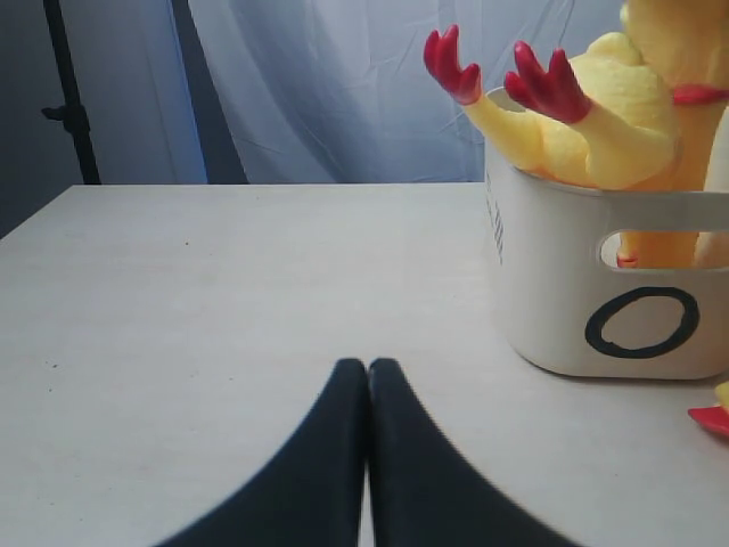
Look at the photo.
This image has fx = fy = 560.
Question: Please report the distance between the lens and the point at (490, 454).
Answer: Maybe 343 millimeters.

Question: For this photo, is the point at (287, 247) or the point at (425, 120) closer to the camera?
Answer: The point at (287, 247) is closer.

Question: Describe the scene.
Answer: A dark two-fingered gripper points over a mostly empty white table. On the right, a white bin holds yellow and orange rubbery toys with red feet, and part of another red and yellow item lies near it. Pale sheeting hangs behind the table, with a black pole at the left.

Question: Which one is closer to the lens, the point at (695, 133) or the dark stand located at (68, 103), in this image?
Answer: That would be the point at (695, 133).

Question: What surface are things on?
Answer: A plain white tabletop

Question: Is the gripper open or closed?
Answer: Closed, or nearly so

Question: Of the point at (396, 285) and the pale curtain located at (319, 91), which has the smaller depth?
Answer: The point at (396, 285) is closest.

